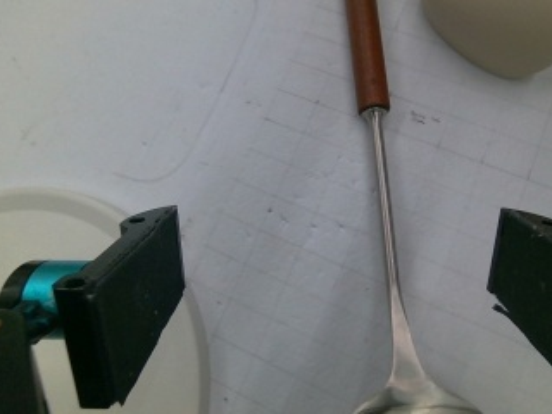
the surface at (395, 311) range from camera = 0.183 m.
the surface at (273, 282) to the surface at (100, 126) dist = 0.139 m.
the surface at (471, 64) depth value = 0.201 m.
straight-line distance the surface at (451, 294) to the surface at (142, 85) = 0.211 m.
